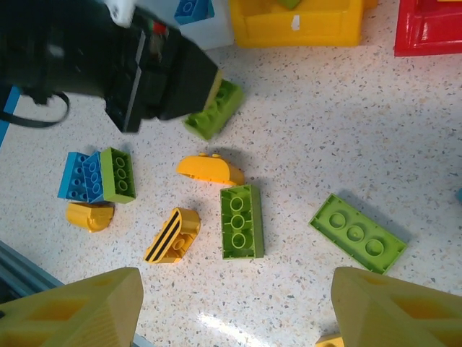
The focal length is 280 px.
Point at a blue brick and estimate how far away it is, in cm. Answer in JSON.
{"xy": [73, 189], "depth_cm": 36.9}
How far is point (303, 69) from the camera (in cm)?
27.8
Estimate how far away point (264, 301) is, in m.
0.244
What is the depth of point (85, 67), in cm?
15.6
